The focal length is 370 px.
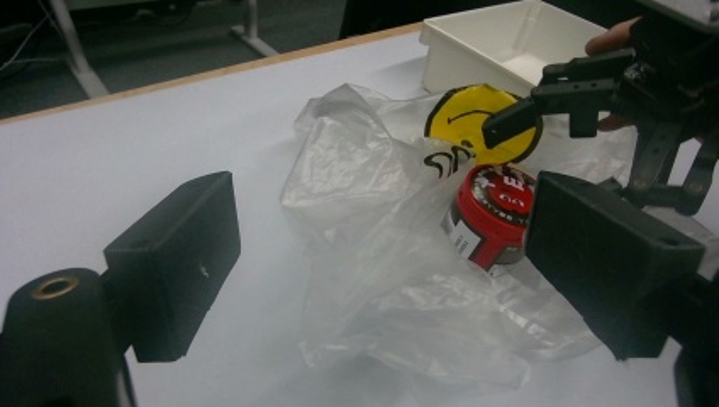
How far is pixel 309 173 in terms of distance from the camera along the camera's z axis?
7.34 inches

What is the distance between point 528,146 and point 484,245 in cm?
11.8

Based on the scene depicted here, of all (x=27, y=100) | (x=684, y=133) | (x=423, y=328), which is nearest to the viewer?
(x=423, y=328)

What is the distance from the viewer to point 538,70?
0.584 meters

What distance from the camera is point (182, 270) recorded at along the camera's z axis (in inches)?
2.84

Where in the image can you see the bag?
[382, 280]

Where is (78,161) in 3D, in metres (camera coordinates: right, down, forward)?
(-0.232, -0.035, 0.301)

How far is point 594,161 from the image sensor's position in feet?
1.048

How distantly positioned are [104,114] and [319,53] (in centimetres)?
27.9

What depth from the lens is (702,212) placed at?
0.410 m

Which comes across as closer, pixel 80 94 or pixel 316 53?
pixel 316 53

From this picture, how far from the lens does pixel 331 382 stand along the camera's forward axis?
219 mm

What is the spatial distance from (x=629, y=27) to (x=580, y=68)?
33 mm

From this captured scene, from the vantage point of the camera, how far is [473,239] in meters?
0.248

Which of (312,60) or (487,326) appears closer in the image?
(487,326)

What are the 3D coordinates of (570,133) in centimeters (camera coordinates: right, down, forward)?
(15.2, -5.1, 26.4)

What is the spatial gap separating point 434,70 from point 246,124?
0.243m

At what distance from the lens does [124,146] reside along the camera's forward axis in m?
0.322

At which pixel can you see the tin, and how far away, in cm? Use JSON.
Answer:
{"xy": [490, 204], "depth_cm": 24.3}
